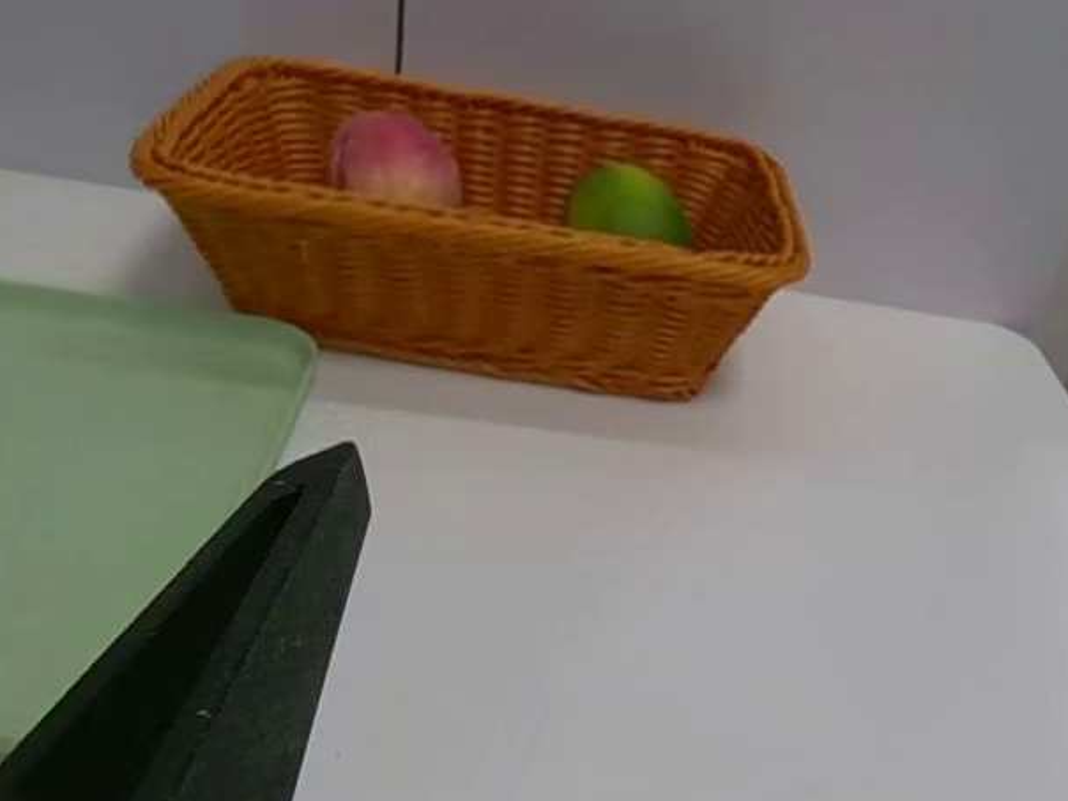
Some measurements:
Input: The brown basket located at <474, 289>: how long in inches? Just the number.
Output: 10.4
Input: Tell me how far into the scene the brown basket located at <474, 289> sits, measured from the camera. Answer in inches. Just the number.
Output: 20.0
